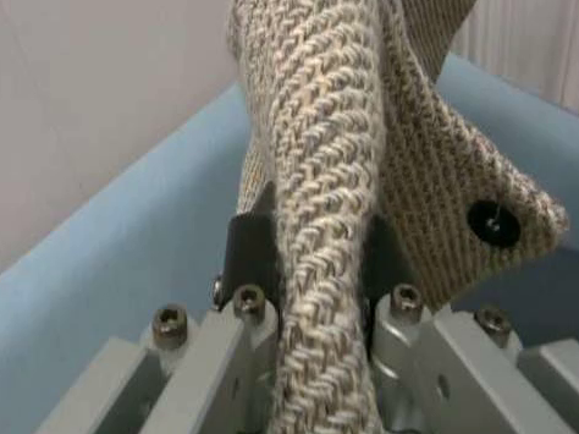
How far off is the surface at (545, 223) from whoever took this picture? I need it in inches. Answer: Its depth is about 6.3 in.
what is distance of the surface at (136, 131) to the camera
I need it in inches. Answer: 27.9 in or so.
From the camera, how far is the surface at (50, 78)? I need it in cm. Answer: It's roughly 58.9 cm from the lens.
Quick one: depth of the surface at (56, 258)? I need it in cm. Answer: About 54.6 cm.
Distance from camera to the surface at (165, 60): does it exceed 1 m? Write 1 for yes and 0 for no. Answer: 0
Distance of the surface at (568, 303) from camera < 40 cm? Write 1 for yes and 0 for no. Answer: 0
